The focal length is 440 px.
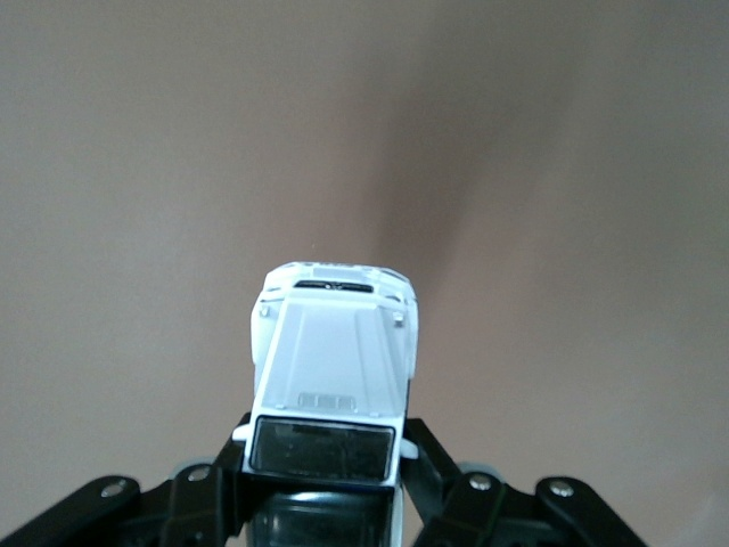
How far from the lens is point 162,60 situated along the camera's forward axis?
0.283 m

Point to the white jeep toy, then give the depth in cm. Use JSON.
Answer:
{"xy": [332, 382], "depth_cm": 12.5}

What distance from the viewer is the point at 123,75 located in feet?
0.925

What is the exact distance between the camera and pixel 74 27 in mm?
272

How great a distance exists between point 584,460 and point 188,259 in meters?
0.394

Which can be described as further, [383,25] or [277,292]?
[383,25]

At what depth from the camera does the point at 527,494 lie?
0.106 meters

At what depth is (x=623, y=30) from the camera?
1.057 feet

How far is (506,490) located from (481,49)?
11.73 inches

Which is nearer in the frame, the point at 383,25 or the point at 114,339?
the point at 383,25

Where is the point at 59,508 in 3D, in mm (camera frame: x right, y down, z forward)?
(-71, 54, 100)

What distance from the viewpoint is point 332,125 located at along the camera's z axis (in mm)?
308

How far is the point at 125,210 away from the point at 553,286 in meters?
0.330

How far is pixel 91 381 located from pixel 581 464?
16.88 inches

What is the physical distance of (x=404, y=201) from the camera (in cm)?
32.8

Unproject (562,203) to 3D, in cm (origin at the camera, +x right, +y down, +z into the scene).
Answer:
(15.4, -5.7, 34.7)

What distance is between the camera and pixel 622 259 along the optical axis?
0.367 m

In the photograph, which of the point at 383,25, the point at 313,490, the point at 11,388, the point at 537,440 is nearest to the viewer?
the point at 313,490
